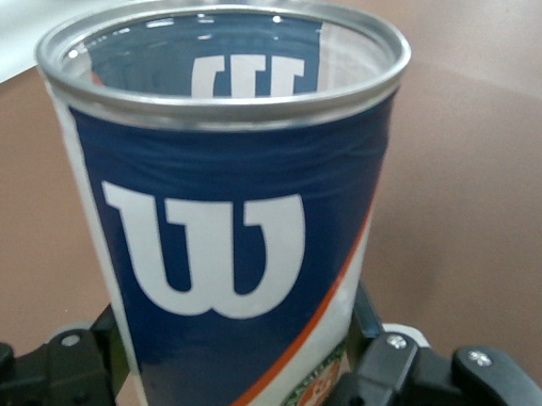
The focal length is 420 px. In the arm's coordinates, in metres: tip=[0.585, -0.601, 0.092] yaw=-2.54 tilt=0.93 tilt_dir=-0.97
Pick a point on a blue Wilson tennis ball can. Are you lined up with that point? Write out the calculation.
Blue Wilson tennis ball can: pixel (223, 117)
Where the gripper would land if lowered straight down: (255, 389)
Gap right in the image: about 0.003 m
Gap up in the image: about -0.018 m (measured parallel to the ground, though from here the point appears above the landing spot)
Image right, in the arm's axes = (cos(yaw), sin(yaw)) = (cos(-2.54), sin(-2.54)) = (-0.824, -0.566)
Image up, in the arm's axes = (-sin(yaw), cos(yaw)) = (0.566, -0.824)
Move = gap right * image right + gap up * image up = 0.003 * (-0.824, -0.566) + (-0.018) * (0.566, -0.824) = (-0.013, 0.013) m
New position = tip + move = (0.585, -0.601) + (-0.013, 0.013) = (0.572, -0.588) m
Length of the move = sqrt((-0.013)^2 + 0.013^2) = 0.018 m
Lined up (within 0.02 m)? 0.018 < 0.02, so yes
